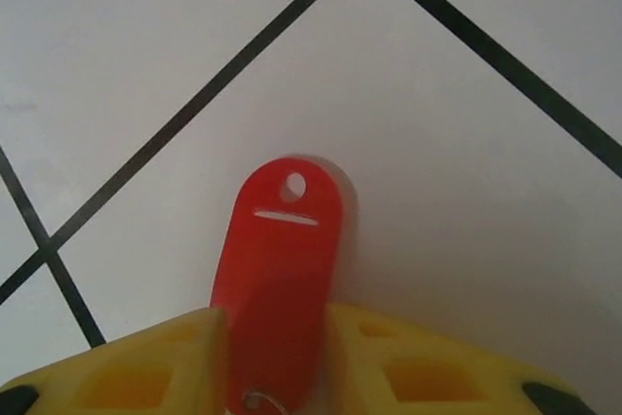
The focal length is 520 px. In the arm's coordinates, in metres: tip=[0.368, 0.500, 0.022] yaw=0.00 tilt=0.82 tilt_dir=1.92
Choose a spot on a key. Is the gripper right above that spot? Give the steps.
Key: at (285, 272)
Going straight down, the gripper lands at: (277, 331)
Gap right in the image ≈ 0.002 m
Gap up in the image ≈ 0.011 m
Image right, in the arm's axes = (cos(yaw), sin(yaw)) = (cos(0.00), sin(0.00)) = (1.000, 0.000)
Image up, in the arm's axes = (-sin(yaw), cos(yaw)) = (0.000, 1.000)
Move = gap right × image right + gap up × image up = 0.002 × (1.000, 0.000) + 0.011 × (0.000, 1.000) = (0.002, 0.011) m
Target = tip + move = (0.368, 0.500) + (0.002, 0.011) = (0.370, 0.511) m
Length of the move = √(0.002² + 0.011²) = 0.011 m
Lined up (within 0.02 m)? 0.011 < 0.02, so yes
